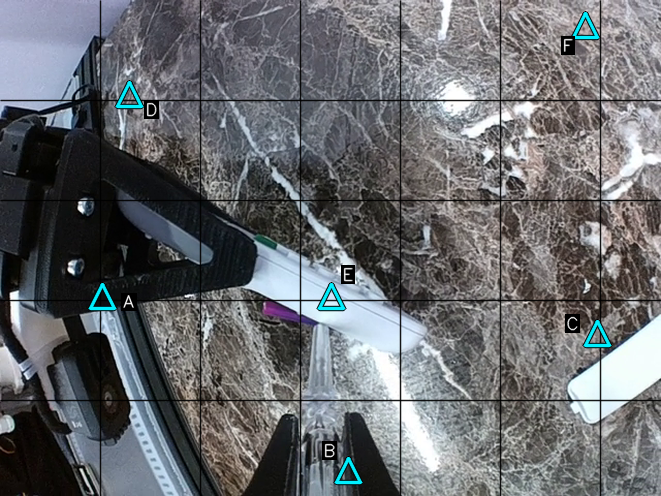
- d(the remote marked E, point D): 34 cm
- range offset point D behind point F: 20 cm
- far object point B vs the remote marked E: the remote marked E
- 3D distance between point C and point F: 15 cm
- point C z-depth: 12 cm
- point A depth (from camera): 11 cm
